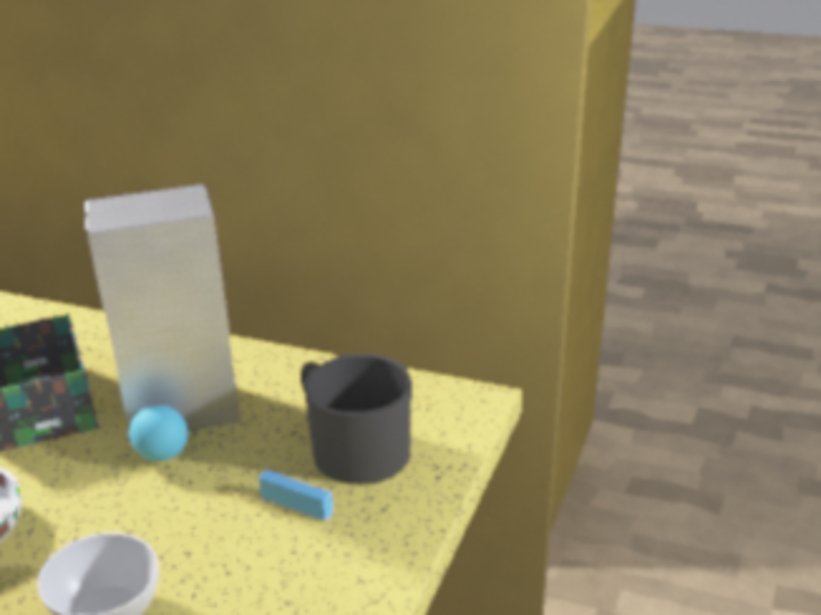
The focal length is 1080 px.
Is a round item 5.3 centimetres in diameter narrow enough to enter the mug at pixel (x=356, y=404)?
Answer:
yes
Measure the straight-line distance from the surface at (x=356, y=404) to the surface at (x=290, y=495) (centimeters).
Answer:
12.6 centimetres
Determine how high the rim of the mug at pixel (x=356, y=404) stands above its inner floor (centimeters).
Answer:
7.1 centimetres
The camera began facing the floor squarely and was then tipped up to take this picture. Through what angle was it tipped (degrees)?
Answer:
59°
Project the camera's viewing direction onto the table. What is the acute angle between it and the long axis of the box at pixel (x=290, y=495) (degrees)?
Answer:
61°
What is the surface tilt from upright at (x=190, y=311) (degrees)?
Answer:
0°
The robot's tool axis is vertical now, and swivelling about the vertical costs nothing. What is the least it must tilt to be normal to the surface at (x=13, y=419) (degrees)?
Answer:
90°
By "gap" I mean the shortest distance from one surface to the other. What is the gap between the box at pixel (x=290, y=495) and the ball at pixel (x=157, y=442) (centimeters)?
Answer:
8.9 centimetres
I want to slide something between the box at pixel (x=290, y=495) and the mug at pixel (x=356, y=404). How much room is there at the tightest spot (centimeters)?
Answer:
3.6 centimetres
